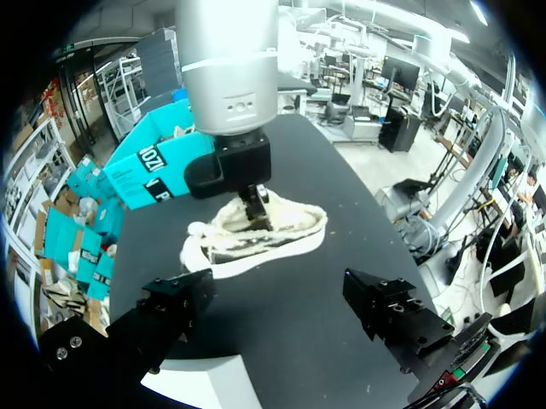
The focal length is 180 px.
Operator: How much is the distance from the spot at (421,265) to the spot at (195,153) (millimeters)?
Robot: Roughly 1130 mm.
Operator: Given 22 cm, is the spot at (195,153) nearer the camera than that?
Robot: No.
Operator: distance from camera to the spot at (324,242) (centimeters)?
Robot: Roughly 33.9 cm.
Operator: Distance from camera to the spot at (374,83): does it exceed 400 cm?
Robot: No.
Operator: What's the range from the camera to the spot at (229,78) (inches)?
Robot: Roughly 4.4 in.
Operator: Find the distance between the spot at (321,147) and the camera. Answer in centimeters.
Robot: Roughly 54.9 cm.
